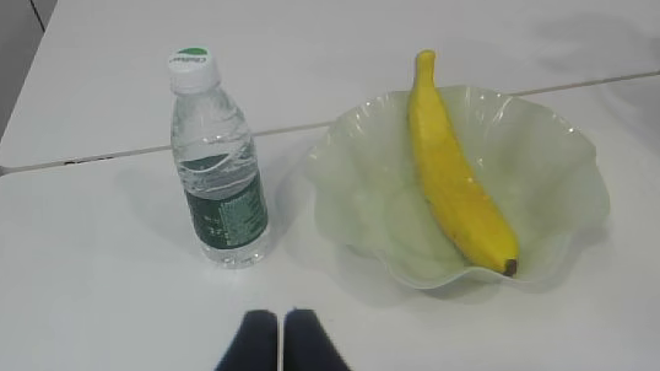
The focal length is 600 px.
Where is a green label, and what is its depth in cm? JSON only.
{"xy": [227, 224], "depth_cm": 43.4}
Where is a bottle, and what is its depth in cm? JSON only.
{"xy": [214, 152], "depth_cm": 40.1}
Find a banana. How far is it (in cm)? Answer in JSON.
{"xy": [470, 220], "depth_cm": 42.7}
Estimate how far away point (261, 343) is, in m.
0.101
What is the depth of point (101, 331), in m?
0.452
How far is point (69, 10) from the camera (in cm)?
87.1
